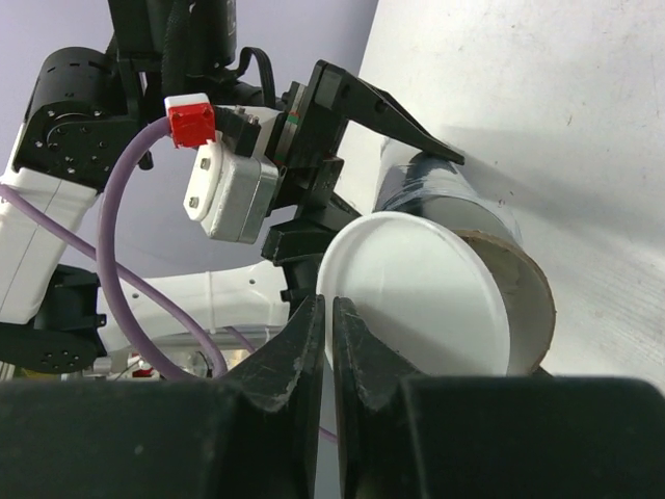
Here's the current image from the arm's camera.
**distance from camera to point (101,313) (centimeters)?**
44.8 cm

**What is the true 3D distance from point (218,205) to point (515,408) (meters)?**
0.189 m

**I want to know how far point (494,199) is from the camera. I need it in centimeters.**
44.4 cm

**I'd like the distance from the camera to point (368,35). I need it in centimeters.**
71.0 cm

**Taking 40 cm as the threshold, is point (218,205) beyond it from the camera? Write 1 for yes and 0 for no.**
0

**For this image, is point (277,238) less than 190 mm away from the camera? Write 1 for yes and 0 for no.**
0

